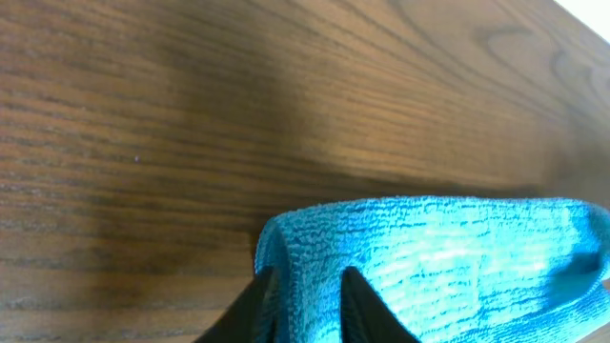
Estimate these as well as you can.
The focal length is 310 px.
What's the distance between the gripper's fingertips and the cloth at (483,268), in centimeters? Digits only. 14.7
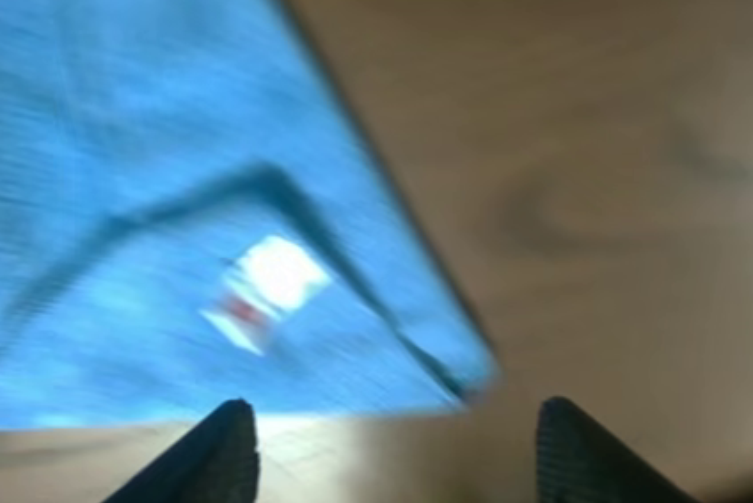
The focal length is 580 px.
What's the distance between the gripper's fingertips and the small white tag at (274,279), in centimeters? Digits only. 13.9
